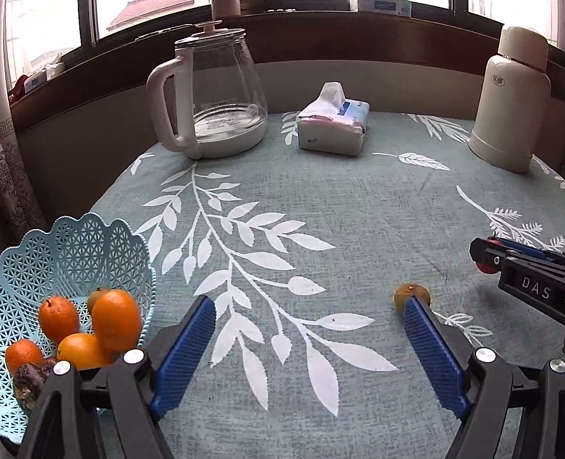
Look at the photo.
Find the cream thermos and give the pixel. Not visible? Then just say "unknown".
(513,100)
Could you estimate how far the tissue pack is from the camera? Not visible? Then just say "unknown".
36.9 centimetres.
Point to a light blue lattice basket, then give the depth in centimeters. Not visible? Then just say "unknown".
(69,246), 22.4 centimetres
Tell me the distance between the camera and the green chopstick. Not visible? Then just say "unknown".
unknown
